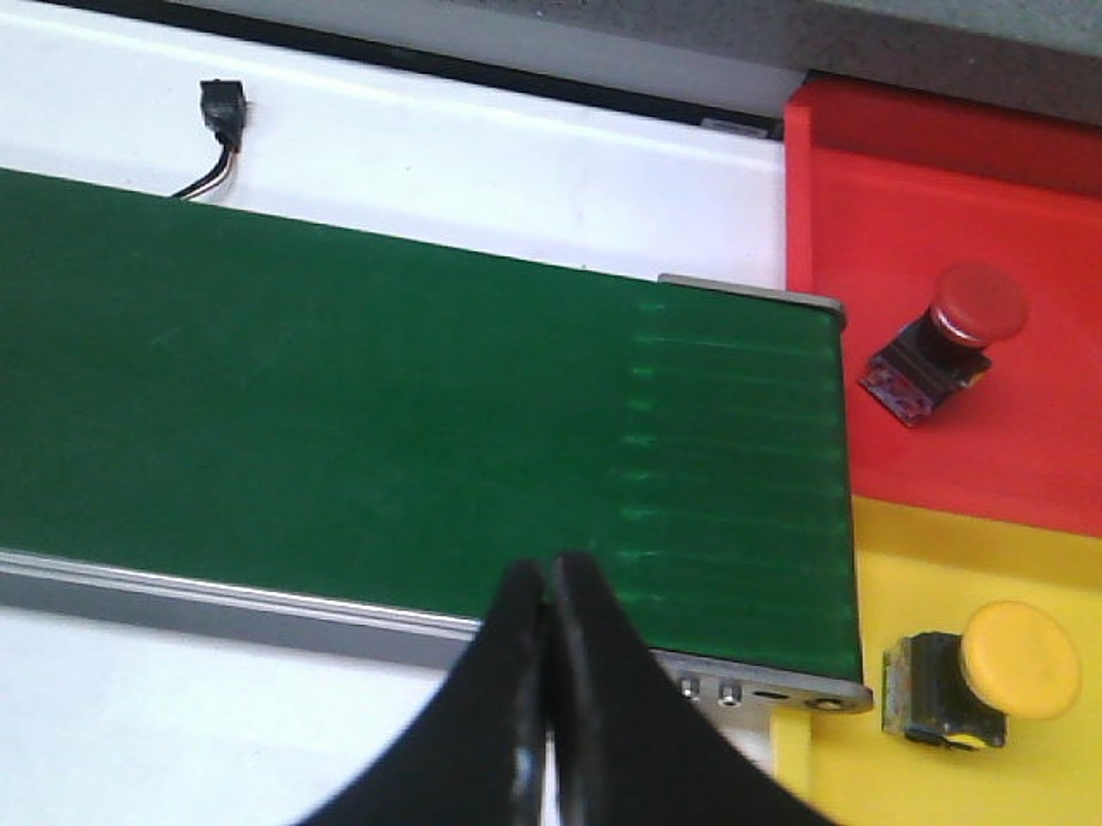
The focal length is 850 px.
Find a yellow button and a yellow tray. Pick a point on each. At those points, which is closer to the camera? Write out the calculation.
Yellow button: at (1020, 661), depth ≈ 27.4 cm
Yellow tray: at (932, 567), depth ≈ 36.7 cm
Depths: 27.4 < 36.7
Closer to the camera: yellow button
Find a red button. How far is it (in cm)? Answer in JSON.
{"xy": [977, 308], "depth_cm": 34.7}
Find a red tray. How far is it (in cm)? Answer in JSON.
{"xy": [908, 184], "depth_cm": 48.6}
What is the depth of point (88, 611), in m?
0.312
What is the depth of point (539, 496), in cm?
29.3
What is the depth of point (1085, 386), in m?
0.428
